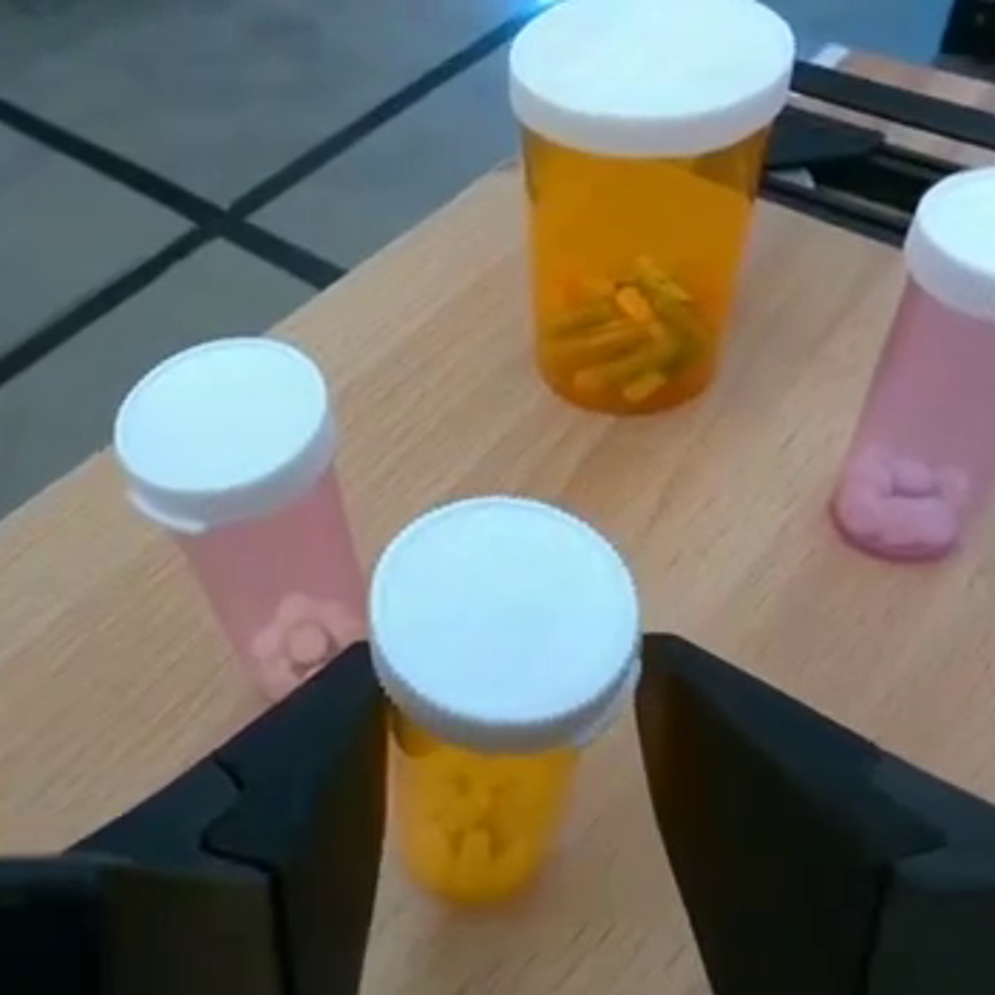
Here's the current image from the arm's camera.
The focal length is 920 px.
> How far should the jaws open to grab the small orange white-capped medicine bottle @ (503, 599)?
Around 2.4 cm across.
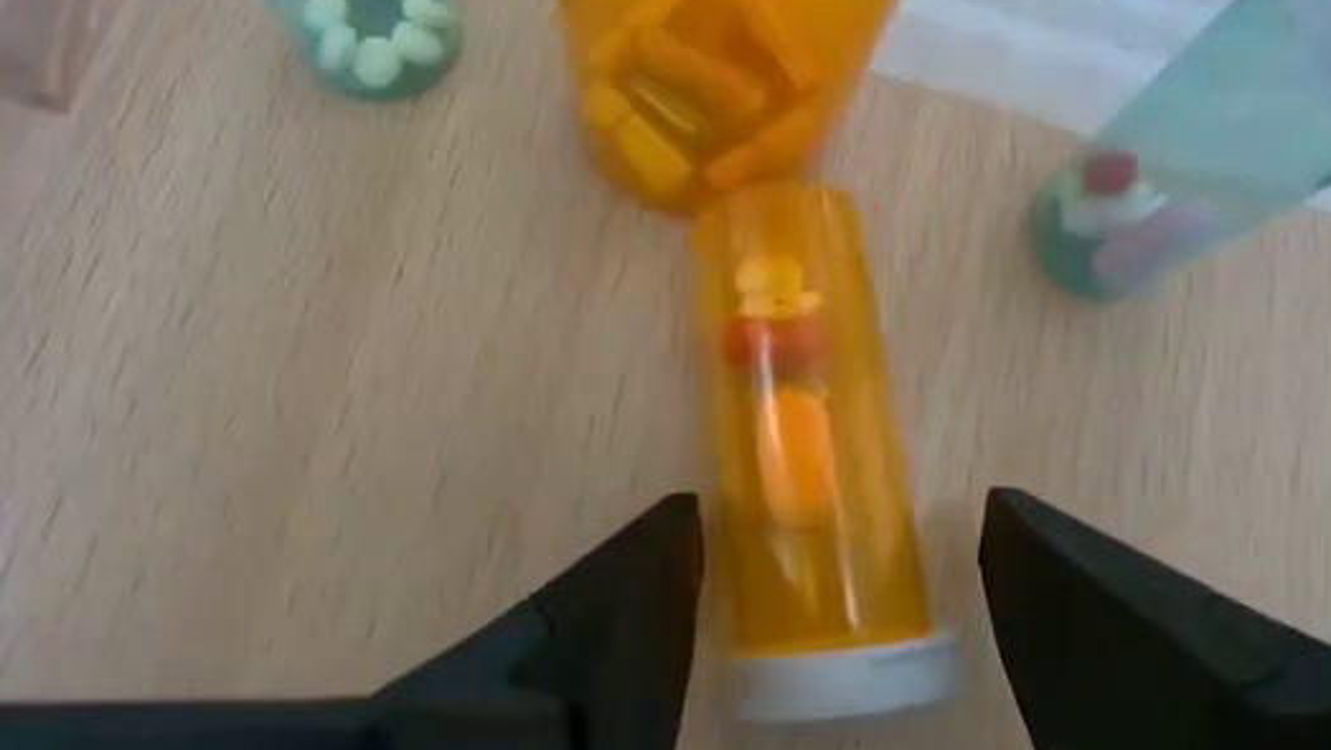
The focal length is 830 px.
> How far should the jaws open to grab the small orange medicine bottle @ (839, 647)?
Around 2.3 cm across.
